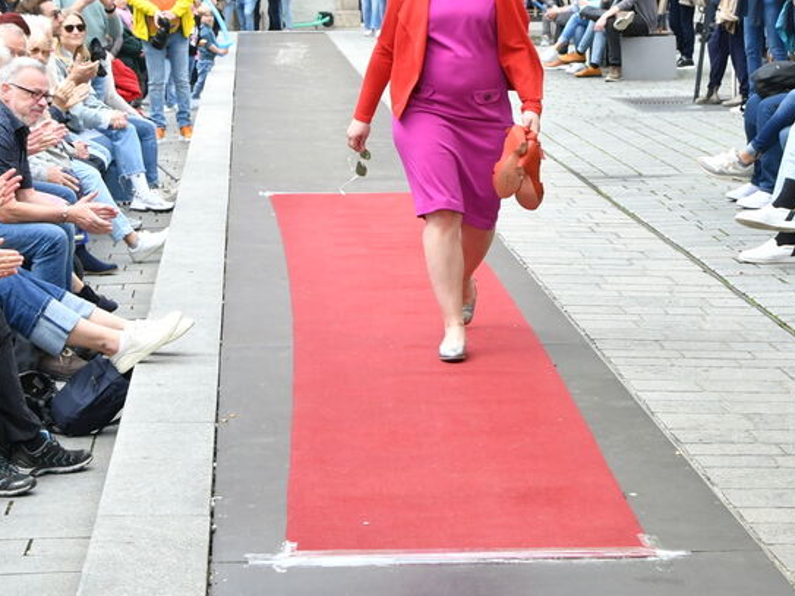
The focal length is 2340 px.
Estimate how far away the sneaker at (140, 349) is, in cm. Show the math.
Edges: (118, 371), (172, 325)
Actual size across the view: about 24.0 cm
Size in pixels = sqrt((172 - 118)^2 + (371 - 325)^2) = 71 px
Depth = focal length * actual size / size in pixels = 2340 * 24.0 / 71 = 791.0 cm
